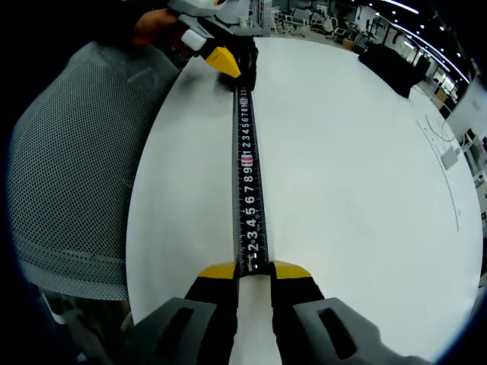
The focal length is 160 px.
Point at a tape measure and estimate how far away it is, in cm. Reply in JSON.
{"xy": [253, 254], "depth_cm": 11.7}
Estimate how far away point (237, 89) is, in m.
0.206
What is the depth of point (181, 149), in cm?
17.9
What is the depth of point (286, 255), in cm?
12.8
